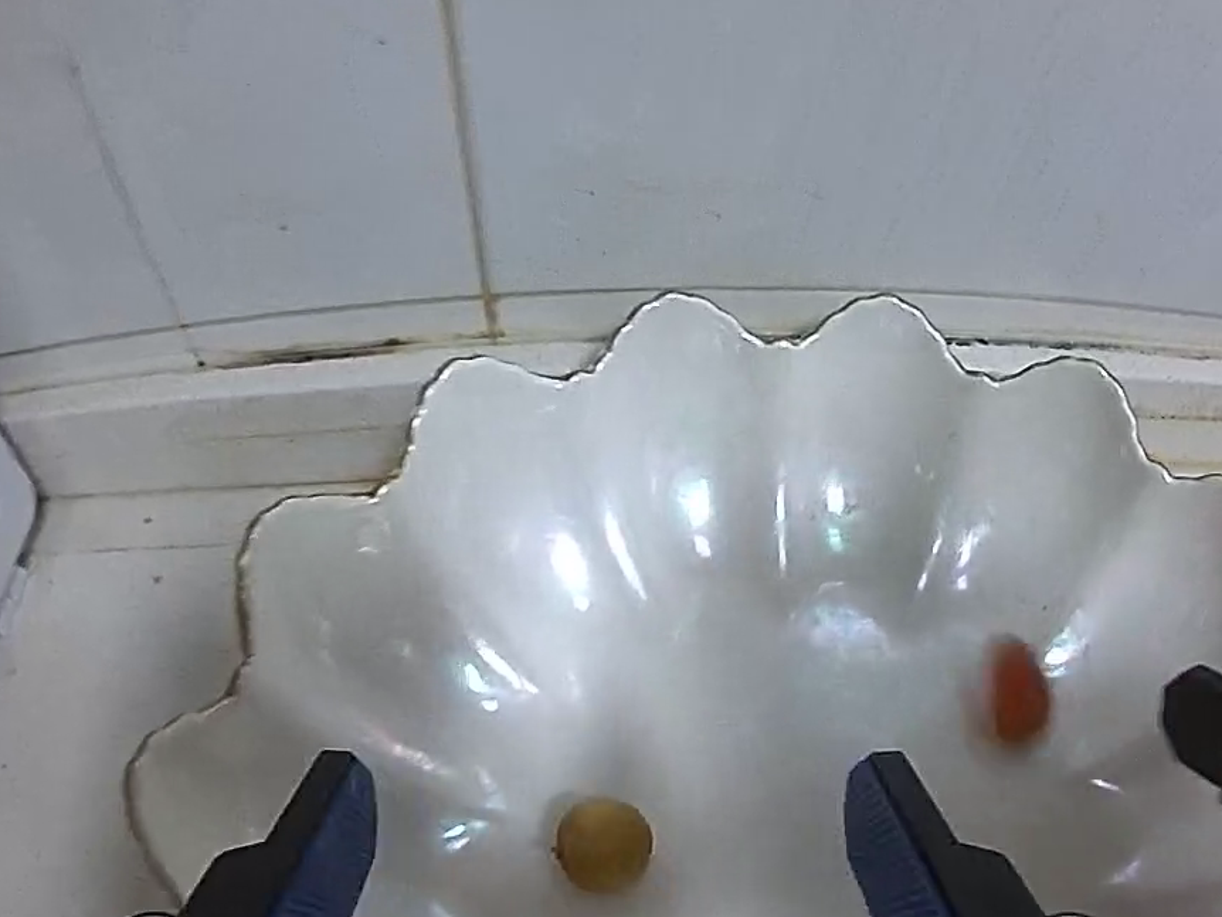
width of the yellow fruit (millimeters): 23
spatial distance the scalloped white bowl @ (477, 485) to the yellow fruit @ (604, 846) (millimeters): 93
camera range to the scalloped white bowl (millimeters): 216
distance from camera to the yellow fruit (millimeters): 190
